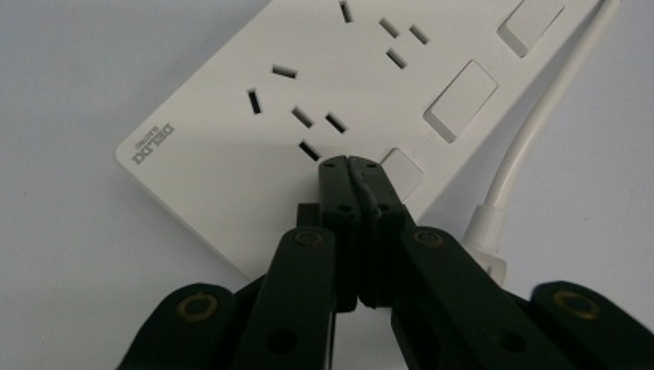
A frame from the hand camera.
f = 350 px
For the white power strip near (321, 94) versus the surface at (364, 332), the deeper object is the surface at (364, 332).
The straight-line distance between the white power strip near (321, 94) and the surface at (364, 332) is 9.1cm.
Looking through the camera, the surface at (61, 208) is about 11.9cm away.
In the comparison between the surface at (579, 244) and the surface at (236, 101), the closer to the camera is the surface at (236, 101).
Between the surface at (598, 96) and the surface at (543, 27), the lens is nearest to the surface at (543, 27).
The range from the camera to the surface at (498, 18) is 12.6cm.
